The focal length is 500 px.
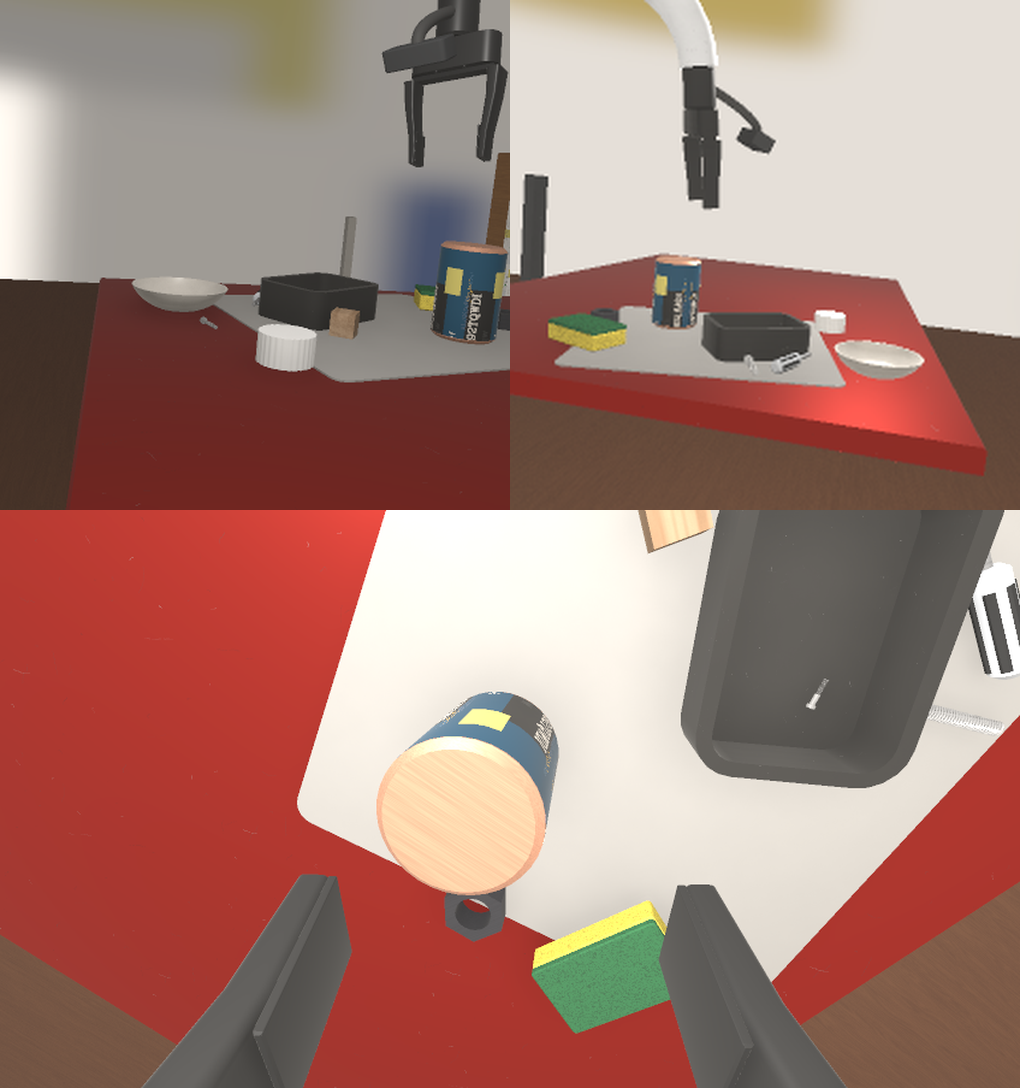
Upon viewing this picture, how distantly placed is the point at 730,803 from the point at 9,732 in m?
0.499

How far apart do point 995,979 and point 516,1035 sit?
57.66 inches

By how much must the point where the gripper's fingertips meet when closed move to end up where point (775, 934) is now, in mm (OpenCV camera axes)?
(176, 62, 219)

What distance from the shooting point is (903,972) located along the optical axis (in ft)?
4.127

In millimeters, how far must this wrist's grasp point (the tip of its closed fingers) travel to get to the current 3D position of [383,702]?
229

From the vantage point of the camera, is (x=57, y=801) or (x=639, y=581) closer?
(x=639, y=581)

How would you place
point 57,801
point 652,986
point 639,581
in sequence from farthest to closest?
point 57,801, point 652,986, point 639,581

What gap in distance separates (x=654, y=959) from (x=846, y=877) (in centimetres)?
12.8

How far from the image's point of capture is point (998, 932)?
118.2cm

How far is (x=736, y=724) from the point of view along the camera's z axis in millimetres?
284

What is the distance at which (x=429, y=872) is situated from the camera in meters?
0.222

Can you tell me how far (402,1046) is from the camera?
0.424 metres

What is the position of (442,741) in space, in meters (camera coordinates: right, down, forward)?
(-0.027, -0.023, 0.201)

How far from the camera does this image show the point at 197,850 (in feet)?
1.237

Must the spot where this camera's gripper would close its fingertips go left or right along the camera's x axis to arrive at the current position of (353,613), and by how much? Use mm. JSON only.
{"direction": "left", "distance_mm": 91}

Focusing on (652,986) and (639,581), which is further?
(652,986)

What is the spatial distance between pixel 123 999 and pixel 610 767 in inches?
18.79

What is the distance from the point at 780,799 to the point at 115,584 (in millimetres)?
425

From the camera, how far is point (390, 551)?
27.8 cm

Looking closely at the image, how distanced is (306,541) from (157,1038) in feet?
6.903

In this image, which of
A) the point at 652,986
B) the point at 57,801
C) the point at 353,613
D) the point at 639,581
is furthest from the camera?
the point at 57,801

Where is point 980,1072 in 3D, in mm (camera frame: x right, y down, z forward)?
(1249, 722, 1334)

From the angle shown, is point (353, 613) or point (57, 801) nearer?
point (353, 613)

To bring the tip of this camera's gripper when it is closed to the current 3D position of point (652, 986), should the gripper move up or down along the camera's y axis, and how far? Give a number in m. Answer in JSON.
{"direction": "down", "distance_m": 0.095}

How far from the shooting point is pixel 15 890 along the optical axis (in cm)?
42.0

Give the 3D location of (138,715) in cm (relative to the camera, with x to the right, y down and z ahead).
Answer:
(-25.2, -5.6, 34.1)

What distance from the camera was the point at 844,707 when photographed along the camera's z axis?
27.2 cm
